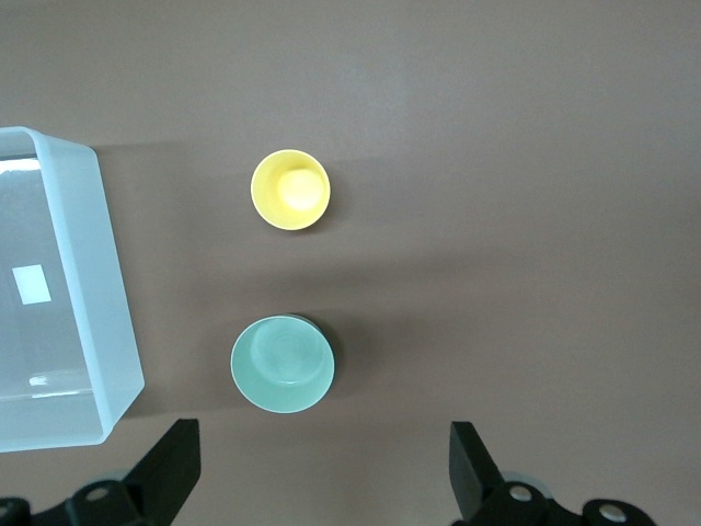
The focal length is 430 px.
### the surface at (335, 60) vs the surface at (144, 379), which is further away
My answer is the surface at (144, 379).

### camera to the surface at (335, 135) distance pls
I'd say 47.6 centimetres.

### Locate the counter and estimate the distance from the camera (cm).
(527, 164), 47.8 centimetres

